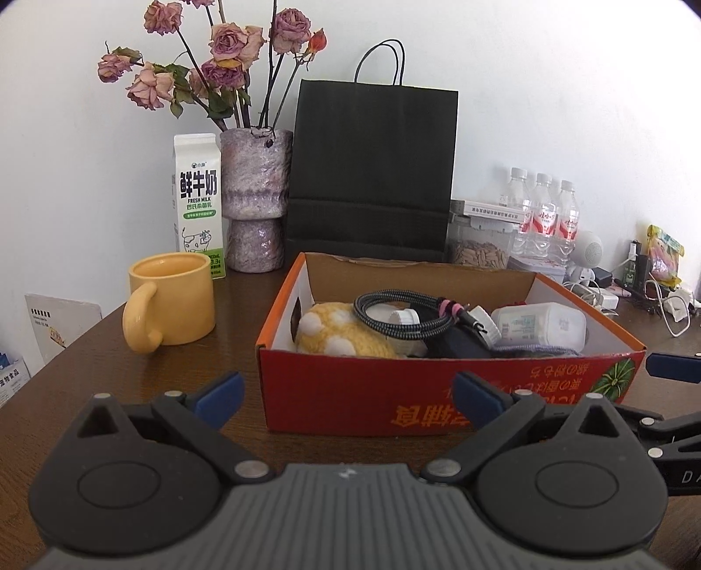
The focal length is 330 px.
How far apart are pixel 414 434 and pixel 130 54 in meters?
0.659

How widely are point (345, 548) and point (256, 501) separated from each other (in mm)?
18

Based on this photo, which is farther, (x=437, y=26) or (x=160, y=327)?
(x=437, y=26)

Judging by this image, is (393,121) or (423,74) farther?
(423,74)

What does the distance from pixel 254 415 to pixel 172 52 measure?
715mm

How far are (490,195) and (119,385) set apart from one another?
657mm

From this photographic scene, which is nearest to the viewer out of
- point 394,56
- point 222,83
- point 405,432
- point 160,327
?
point 405,432

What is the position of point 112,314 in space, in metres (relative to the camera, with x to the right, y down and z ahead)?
(-0.308, 0.028, 0.347)

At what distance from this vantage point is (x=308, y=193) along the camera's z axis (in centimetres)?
49.0

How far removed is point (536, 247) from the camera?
56.2 centimetres

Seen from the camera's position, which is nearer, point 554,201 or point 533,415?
point 533,415

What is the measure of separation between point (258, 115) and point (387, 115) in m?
0.252

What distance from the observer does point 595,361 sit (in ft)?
0.637

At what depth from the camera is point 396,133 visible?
0.455 metres

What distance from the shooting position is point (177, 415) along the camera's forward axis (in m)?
0.077

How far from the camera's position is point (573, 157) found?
54.1 cm

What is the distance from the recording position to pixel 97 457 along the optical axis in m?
0.049

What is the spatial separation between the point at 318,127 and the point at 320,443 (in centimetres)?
43.5

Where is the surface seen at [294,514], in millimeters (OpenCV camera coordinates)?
(-9, 38, 46)

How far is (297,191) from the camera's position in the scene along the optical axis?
48.9 centimetres

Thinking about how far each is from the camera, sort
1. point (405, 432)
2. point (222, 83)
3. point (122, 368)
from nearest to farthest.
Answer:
point (405, 432) < point (122, 368) < point (222, 83)

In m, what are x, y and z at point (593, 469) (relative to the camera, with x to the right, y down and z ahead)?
(0.051, 0.037, 0.047)

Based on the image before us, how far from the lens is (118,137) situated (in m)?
0.540
